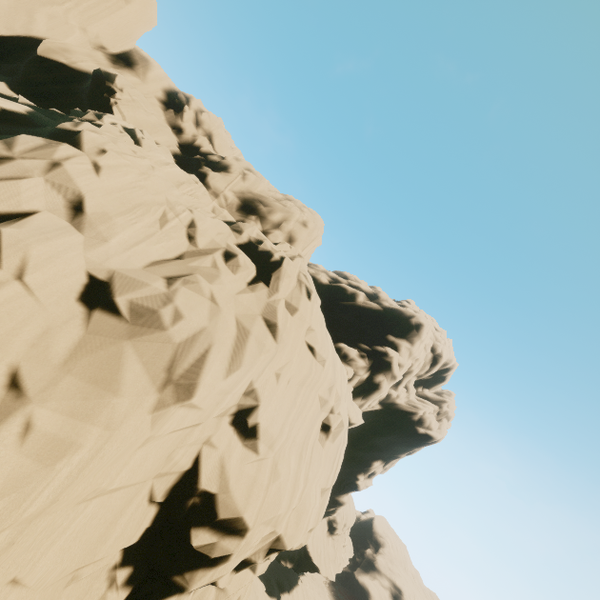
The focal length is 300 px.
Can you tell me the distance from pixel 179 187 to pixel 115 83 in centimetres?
1009

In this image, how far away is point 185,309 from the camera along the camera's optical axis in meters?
9.71

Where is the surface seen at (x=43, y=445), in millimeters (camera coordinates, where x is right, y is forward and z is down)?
(-4908, 5789, 2778)

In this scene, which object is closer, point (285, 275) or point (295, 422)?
point (295, 422)

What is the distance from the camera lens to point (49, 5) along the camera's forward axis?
2023cm

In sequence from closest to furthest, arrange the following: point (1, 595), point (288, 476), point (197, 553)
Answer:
point (1, 595)
point (197, 553)
point (288, 476)

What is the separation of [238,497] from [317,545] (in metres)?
44.1

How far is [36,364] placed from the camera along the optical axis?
675 cm

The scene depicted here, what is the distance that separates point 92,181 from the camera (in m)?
10.4

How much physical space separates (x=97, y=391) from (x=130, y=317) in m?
2.44

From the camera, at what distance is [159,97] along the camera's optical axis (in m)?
26.5

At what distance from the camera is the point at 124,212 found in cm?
1099

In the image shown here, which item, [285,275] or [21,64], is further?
[21,64]

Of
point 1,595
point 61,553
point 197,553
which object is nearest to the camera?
point 1,595

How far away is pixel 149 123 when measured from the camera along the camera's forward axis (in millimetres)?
21616

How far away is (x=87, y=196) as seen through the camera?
10015 mm

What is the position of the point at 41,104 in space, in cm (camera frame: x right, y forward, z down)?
(-1553, 1826, -1176)

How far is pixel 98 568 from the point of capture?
7.73m

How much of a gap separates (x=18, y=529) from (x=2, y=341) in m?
3.71

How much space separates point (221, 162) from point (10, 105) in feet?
45.3

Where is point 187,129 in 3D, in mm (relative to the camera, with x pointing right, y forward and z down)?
(-9897, 26723, -14992)

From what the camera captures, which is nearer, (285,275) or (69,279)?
(69,279)

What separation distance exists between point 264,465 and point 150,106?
26.8 metres
